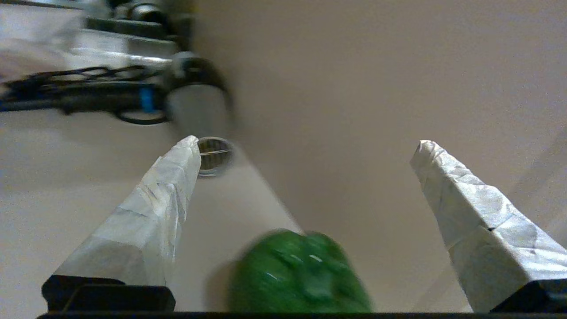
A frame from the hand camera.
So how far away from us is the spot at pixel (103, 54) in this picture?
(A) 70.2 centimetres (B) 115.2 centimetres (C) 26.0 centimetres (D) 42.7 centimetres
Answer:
(D) 42.7 centimetres
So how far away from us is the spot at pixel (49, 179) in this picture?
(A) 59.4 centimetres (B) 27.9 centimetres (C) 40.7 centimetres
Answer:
(B) 27.9 centimetres
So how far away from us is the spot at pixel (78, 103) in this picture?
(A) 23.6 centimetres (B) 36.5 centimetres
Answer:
(B) 36.5 centimetres
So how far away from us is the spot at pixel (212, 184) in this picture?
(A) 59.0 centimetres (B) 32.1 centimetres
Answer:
(B) 32.1 centimetres
